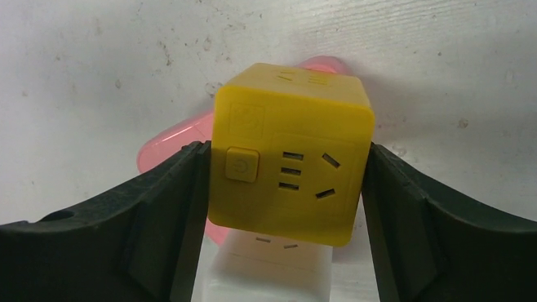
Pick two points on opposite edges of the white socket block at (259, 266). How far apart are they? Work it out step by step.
Real size ≈ 5.6 cm
Edge pixels: (210, 266), (330, 266)
Size in the image = 330 − 210 = 120 px
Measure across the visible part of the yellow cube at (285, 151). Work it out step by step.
Real size ≈ 5.7 cm
Edge pixels: (212, 140), (364, 164)
Size in the image = √((364 − 212)² + (164 − 140)²) = 154 px
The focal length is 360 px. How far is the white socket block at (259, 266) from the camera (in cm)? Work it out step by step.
Depth = focal length × real size / size in the image = 360 × 5.6 / 120 = 16.8 cm
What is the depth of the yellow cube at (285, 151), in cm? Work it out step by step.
Depth = focal length × real size / size in the image = 360 × 5.7 / 154 = 13.3 cm
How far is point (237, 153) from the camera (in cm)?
13.1
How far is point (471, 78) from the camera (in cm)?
18.3
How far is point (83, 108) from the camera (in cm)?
31.8
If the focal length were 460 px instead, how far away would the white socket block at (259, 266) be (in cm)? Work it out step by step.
Depth = focal length × real size / size in the image = 460 × 5.6 / 120 = 21.5 cm
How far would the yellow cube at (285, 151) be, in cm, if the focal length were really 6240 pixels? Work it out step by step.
Depth = focal length × real size / size in the image = 6240 × 5.7 / 154 = 231.0 cm
